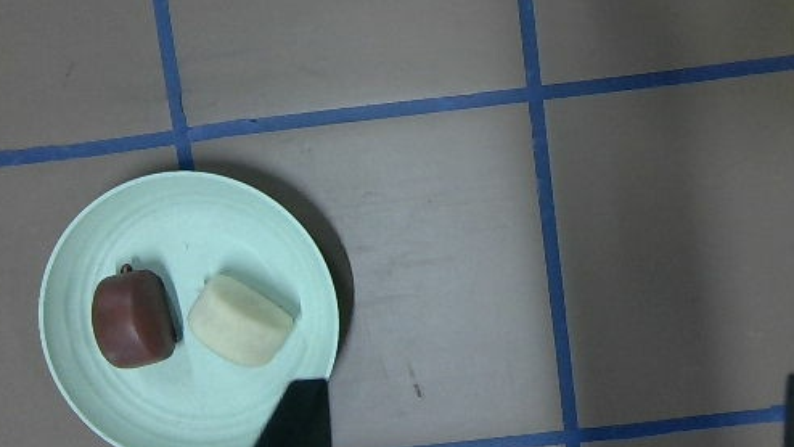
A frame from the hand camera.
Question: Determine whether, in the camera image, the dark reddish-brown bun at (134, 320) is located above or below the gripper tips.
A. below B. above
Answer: B

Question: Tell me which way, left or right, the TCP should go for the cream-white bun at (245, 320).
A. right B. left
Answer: B

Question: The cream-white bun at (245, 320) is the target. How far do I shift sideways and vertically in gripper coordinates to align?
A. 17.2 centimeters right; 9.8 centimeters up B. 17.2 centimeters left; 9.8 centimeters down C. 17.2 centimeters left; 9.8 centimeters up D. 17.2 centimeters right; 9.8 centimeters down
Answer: B

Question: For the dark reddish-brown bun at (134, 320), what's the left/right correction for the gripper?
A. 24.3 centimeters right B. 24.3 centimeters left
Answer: B

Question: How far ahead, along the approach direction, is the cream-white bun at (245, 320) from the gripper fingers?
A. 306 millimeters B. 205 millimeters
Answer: A

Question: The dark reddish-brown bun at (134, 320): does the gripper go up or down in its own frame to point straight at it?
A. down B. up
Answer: A

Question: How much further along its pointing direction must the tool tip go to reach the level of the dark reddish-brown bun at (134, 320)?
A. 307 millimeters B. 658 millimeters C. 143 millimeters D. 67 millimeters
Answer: A

